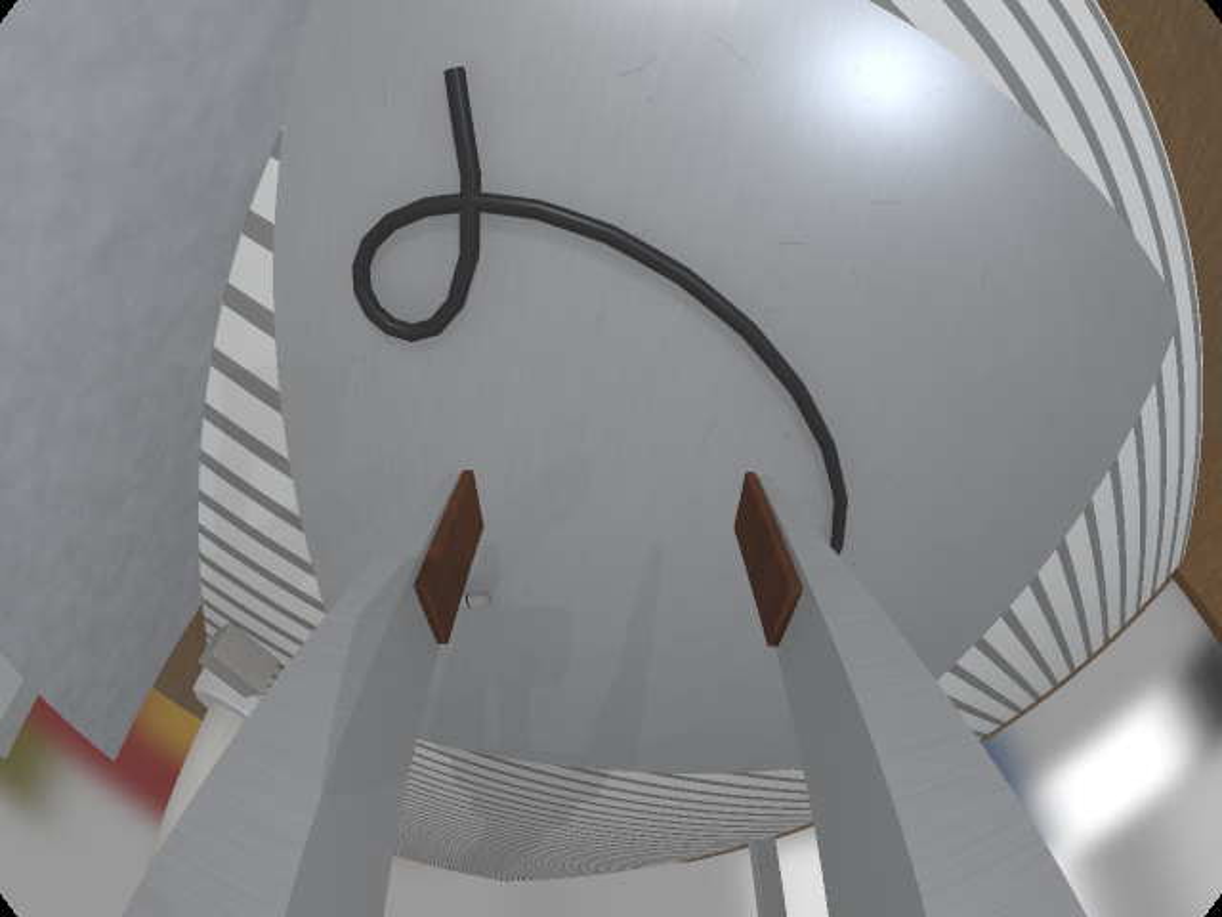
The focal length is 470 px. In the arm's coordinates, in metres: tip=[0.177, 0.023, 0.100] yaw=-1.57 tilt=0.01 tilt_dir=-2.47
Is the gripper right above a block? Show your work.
Block: pixel (239, 661)
Where the gripper would land: (609, 393)
Error right in the picture ~ -0.243 m
Error up in the picture ~ -0.171 m
Picture right, in the arm's axes = (cos(yaw), sin(yaw)) = (cos(-1.57), sin(-1.57)) = (0.001, -1.000)
Picture up, in the arm's axes = (-sin(yaw), cos(yaw)) = (1.000, 0.001)
Move = error right * picture right + error up * picture up = -0.243 * (0.001, -1.000) + (-0.171) * (1.000, 0.001) = (-0.171, 0.243) m
New position = tip + move = (0.177, 0.023) + (-0.171, 0.243) = (0.006, 0.266) m
Distance to move = sqrt((-0.171)**2 + 0.243**2) = 0.297 m
Lined up (within 0.02 m)? 0.297 >= 0.02, so no
